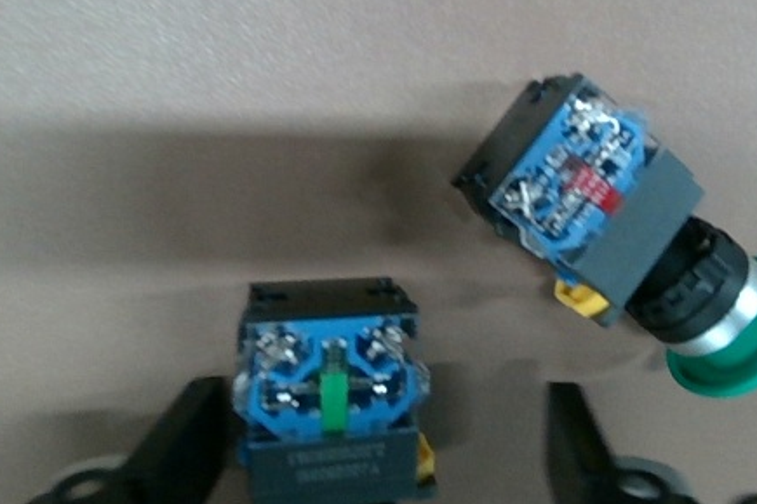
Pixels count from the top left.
Estimate the straight-line distance from the gripper tips to the button seen at 336,397.
1.8in.
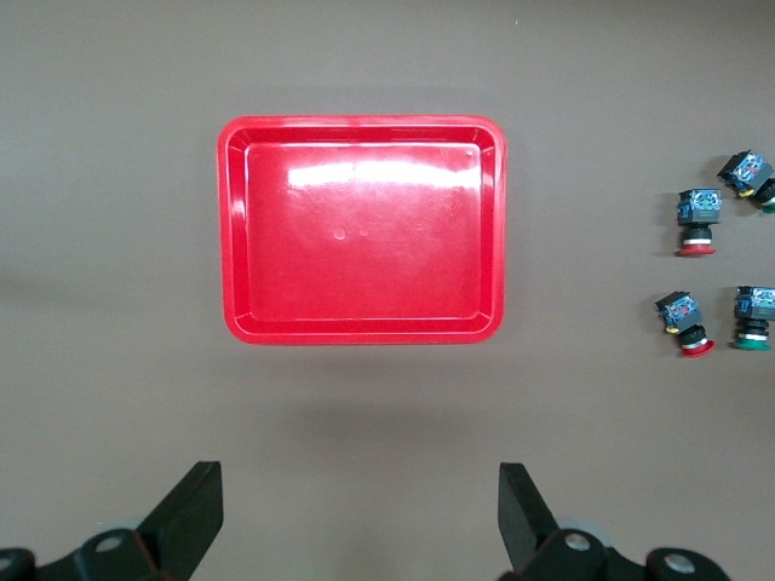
Estimate the straight-line distance from the gripper tips to the red tray seen at 361,231.
17.5in.
